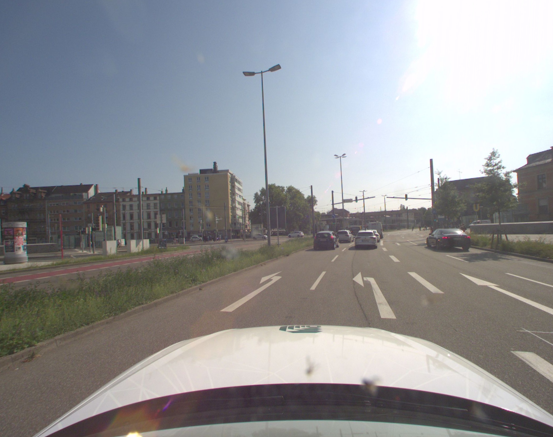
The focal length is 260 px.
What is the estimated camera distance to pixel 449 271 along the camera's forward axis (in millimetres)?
8325

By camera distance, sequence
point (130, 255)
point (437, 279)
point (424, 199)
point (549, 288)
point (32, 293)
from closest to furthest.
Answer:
point (32, 293)
point (549, 288)
point (437, 279)
point (130, 255)
point (424, 199)

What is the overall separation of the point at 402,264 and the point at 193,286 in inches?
326

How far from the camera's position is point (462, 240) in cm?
1514

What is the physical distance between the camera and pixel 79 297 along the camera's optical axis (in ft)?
16.3

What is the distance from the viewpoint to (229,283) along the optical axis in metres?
7.73

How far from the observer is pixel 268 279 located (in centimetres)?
813

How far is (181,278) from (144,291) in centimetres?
147

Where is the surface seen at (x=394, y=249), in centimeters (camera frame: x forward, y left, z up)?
(1764, -857, -221)

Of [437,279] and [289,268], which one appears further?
[289,268]

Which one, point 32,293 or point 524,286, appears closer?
point 32,293

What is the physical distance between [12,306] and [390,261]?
12.0m

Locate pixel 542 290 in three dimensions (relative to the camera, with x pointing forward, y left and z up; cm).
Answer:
(550, -633, -167)

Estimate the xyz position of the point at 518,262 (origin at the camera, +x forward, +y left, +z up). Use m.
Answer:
(9.75, -10.09, -1.81)

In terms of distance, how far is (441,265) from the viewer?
9621 millimetres

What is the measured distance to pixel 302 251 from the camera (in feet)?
58.6

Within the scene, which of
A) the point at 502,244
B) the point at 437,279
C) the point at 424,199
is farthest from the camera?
the point at 424,199

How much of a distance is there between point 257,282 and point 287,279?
0.98m

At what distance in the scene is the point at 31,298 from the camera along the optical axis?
203 inches

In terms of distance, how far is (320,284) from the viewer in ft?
22.7

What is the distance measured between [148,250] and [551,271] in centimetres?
2412

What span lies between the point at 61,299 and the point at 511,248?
1851 centimetres

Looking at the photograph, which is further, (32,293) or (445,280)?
(445,280)
